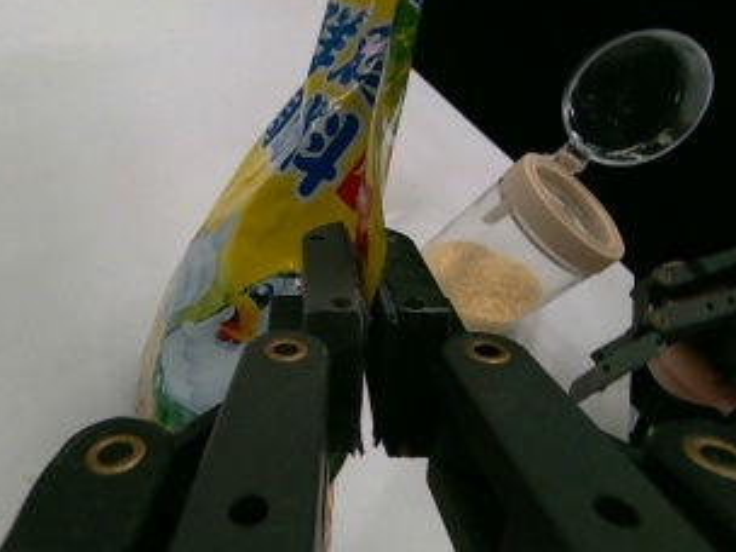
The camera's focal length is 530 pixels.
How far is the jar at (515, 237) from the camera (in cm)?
31.4
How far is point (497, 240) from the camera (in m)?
0.306
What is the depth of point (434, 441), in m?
0.082
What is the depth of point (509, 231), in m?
0.299
